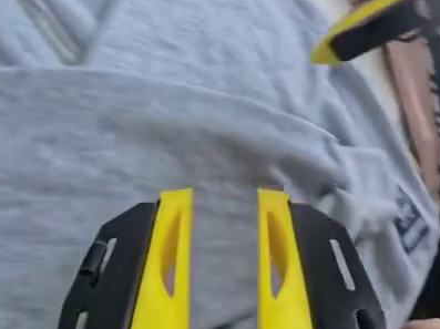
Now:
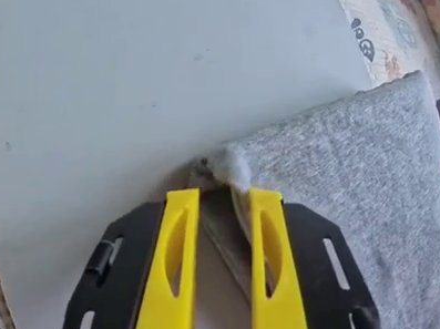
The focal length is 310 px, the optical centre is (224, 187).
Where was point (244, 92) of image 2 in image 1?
[43, 47]
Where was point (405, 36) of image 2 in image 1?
out of view
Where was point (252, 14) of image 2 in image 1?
out of view
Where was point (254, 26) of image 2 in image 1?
out of view
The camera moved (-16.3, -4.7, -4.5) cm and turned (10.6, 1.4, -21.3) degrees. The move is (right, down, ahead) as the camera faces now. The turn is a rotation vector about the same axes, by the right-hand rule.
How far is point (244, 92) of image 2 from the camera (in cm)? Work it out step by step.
In image 1: (43, 47)
Lens distortion: too large to triangulate
Depth by eye: about 34.3 cm
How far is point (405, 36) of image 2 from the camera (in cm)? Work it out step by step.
In image 1: out of view, so can't triangulate
Depth by eye: about 73.1 cm
